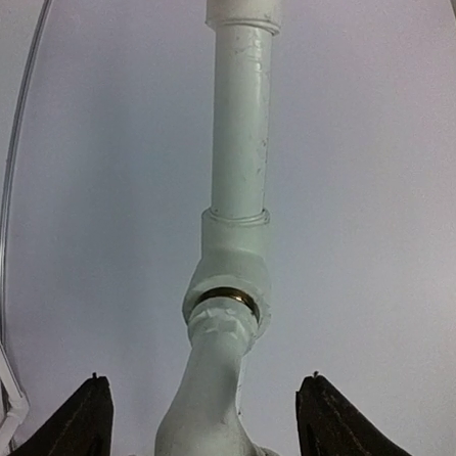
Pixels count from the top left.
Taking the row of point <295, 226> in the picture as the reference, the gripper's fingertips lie below it.
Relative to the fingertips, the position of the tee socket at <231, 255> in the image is higher.
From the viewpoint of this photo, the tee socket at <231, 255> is 156 mm away.
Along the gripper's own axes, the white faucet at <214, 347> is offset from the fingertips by 1 mm right, 0 mm up and 20 mm forward.
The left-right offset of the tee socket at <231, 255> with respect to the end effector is 10 mm right.
